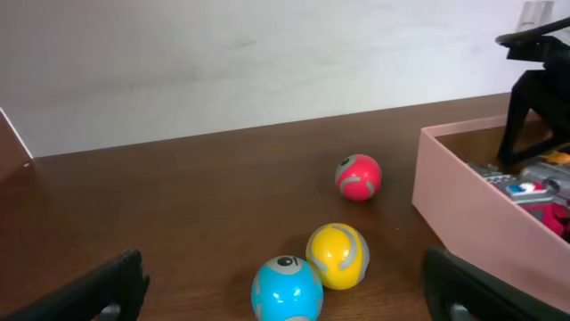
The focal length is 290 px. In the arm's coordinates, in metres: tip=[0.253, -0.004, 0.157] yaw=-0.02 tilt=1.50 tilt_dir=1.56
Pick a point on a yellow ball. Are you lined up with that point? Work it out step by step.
Yellow ball: at (337, 246)
Going straight down, the gripper lands: below the image
Gap right in the image ~ 0.031 m
Gap up in the image ~ 0.115 m
Image right, in the arm's axes = (cos(yaw), sin(yaw)) = (cos(-0.02), sin(-0.02)) = (1.000, -0.020)
Image up, in the arm's axes = (-sin(yaw), cos(yaw)) = (0.020, 1.000)
Move = gap right * image right + gap up * image up = 0.031 * (1.000, -0.020) + 0.115 * (0.020, 1.000) = (0.033, 0.114) m
Target = tip + move = (0.253, -0.004) + (0.033, 0.114) = (0.286, 0.110) m
Distance to move = sqrt(0.033**2 + 0.114**2) = 0.119 m
Lined up (within 0.02 m)? 0.119 >= 0.02, so no
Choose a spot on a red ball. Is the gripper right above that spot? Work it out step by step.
Red ball: at (359, 173)
Going straight down, the gripper lands: below the image
Gap right in the image ~ 0.073 m
Gap up in the image ~ 0.231 m
Image right, in the arm's axes = (cos(yaw), sin(yaw)) = (cos(-0.02), sin(-0.02)) = (1.000, -0.020)
Image up, in the arm's axes = (-sin(yaw), cos(yaw)) = (0.020, 1.000)
Move = gap right * image right + gap up * image up = 0.073 * (1.000, -0.020) + 0.231 * (0.020, 1.000) = (0.078, 0.230) m
Target = tip + move = (0.253, -0.004) + (0.078, 0.230) = (0.331, 0.226) m
Distance to move = sqrt(0.078**2 + 0.230**2) = 0.243 m
Lined up (within 0.02 m)? 0.243 >= 0.02, so no
